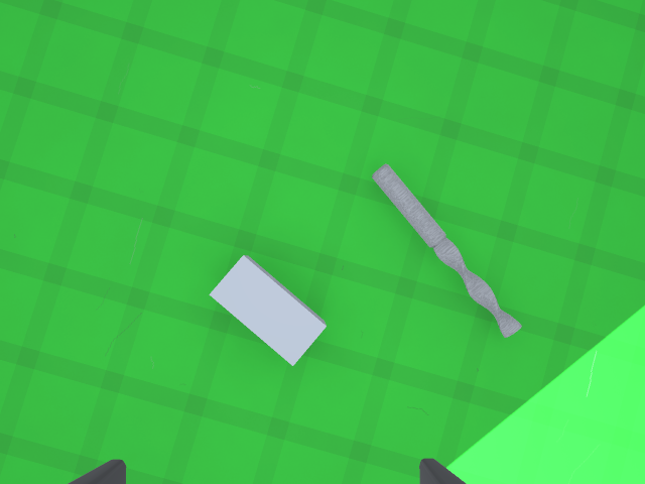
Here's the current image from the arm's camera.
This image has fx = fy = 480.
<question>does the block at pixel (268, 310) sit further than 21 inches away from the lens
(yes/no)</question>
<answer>No.</answer>
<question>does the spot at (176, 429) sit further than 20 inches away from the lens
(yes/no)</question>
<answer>No.</answer>
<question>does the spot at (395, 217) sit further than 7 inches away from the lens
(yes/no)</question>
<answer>Yes.</answer>
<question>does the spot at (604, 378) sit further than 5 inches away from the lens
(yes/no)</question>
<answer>Yes.</answer>
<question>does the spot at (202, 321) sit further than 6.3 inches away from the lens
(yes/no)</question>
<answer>Yes.</answer>
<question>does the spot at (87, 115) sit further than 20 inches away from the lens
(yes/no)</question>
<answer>No.</answer>
